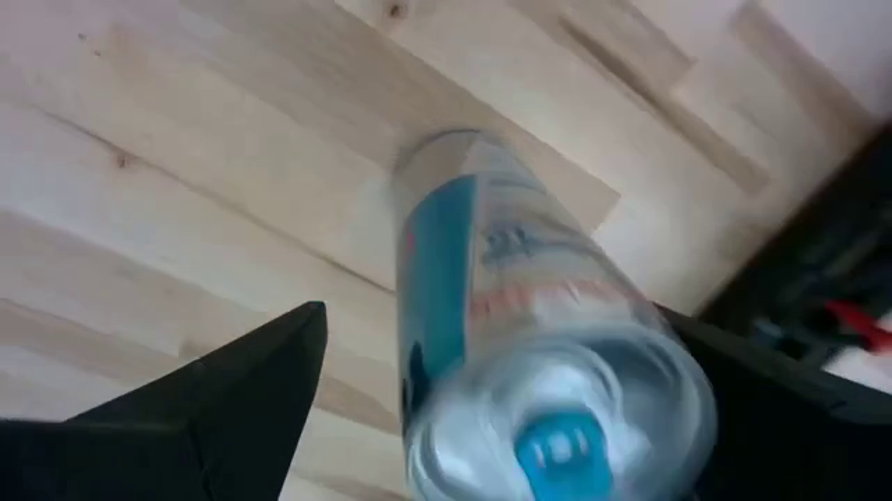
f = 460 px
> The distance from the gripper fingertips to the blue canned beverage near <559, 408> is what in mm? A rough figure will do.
About 38 mm.
